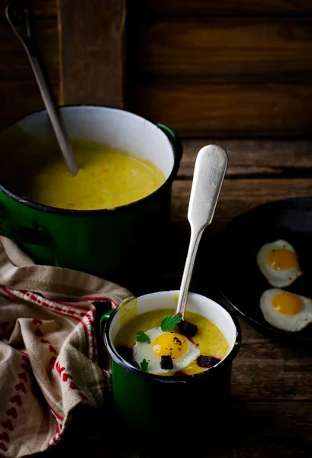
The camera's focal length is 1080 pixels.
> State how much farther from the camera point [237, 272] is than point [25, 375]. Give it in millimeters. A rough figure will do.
Approx. 122mm
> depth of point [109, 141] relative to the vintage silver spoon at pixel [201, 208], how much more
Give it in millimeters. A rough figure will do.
Approx. 204mm
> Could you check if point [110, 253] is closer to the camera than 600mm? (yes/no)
No
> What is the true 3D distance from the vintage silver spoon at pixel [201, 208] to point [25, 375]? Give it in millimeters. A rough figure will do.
Approx. 183mm
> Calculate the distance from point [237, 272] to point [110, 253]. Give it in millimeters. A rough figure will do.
Approx. 127mm
